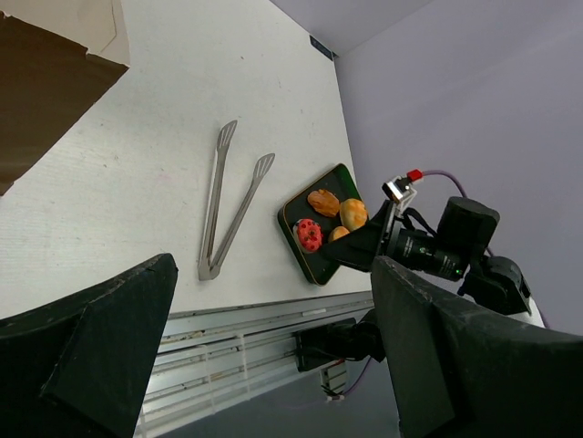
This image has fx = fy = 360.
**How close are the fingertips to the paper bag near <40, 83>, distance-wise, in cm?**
16.6

